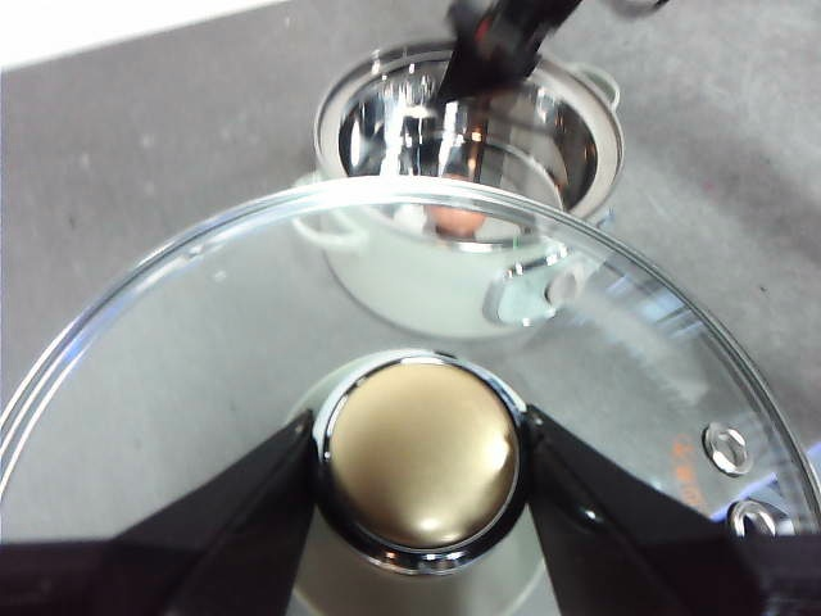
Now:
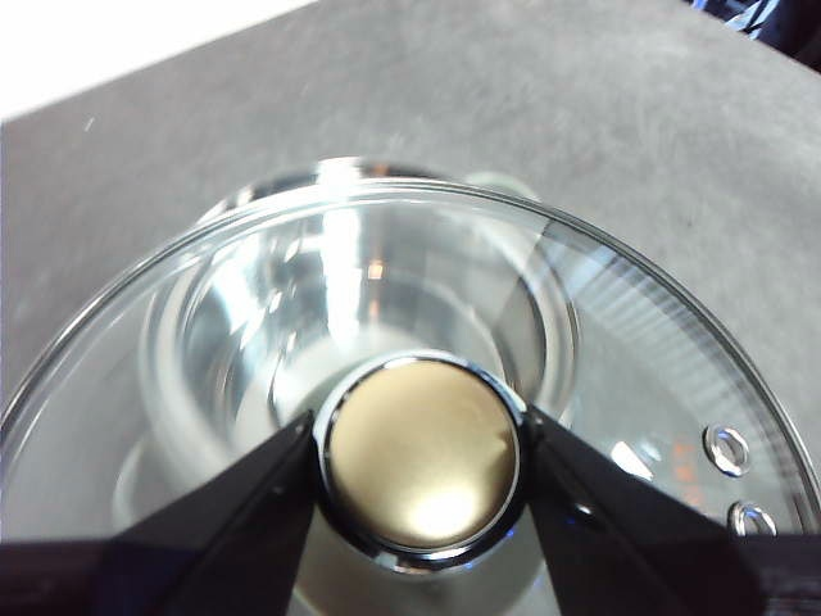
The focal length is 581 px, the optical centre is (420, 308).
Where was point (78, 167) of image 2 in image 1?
[277, 49]
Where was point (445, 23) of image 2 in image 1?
out of view
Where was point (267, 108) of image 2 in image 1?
[424, 24]
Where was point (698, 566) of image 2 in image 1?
on the gripper
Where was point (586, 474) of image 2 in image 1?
on the gripper
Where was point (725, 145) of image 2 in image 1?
out of view
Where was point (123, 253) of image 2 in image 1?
[300, 111]
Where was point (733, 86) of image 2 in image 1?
out of view
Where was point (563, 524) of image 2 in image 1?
on the gripper
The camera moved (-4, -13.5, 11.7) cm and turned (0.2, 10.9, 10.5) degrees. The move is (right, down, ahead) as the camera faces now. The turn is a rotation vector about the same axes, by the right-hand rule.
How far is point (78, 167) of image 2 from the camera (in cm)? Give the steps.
In image 1: (277, 49)
Lens distortion: small
Without the rotation = (277, 49) rotated by (-0.2, -10.9, -10.5) degrees = (104, 75)
Shift in y = 75 - 167 = -92 px
Pixels from centre = 75 - 308 = -233 px
Depth = (focal length · move down - pixels from centre · move ahead) / shift = (581 · (-13.5) - (-233) · 11.7) / (-92) = (-7843.5 - (-2726.1)) / (-92) = -5117.4 / (-92) = 55.6 cm
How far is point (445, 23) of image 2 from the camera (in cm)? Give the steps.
In image 1: out of view, so can't triangulate
Depth ≈ 75.4 cm
